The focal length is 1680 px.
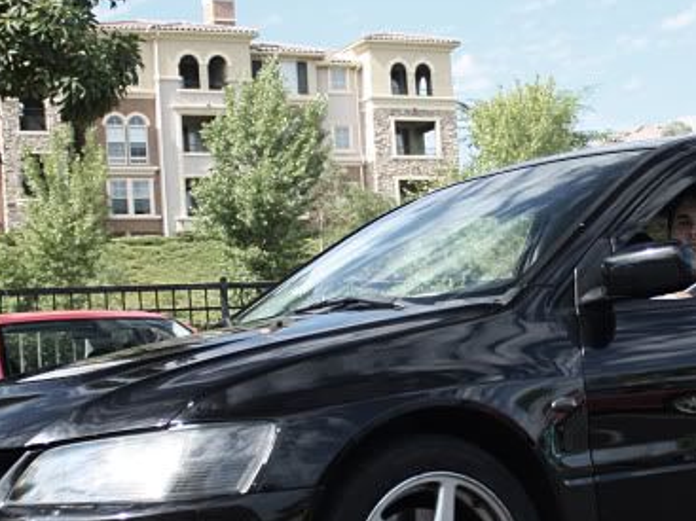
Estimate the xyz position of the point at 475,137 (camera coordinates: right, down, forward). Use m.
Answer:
(5.72, -5.54, 75.28)

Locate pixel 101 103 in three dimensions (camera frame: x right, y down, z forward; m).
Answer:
(-2.72, -1.74, 18.92)

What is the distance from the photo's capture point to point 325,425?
13.6ft

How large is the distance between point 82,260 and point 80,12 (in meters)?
37.4

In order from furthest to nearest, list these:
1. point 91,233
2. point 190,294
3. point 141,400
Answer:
point 91,233 > point 190,294 > point 141,400

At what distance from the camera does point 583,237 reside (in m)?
4.87

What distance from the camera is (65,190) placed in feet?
186

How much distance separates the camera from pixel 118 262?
220 feet

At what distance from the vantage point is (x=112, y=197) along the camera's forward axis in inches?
3129

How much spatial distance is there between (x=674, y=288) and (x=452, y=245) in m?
0.72

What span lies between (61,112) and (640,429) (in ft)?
49.5

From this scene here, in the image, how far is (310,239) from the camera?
62147mm

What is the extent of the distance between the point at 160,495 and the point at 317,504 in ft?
1.25

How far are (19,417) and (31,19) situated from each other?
1406 centimetres

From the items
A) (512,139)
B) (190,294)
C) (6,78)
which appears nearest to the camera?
(190,294)

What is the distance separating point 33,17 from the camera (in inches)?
704

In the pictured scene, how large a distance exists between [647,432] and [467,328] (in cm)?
62

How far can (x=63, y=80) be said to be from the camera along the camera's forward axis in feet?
61.2

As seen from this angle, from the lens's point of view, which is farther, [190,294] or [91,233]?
[91,233]

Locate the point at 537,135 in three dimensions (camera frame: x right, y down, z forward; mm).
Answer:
(8259, -5454, 72738)

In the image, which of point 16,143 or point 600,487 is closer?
point 600,487

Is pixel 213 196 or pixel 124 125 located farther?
pixel 124 125

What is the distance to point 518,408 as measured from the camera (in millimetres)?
4439
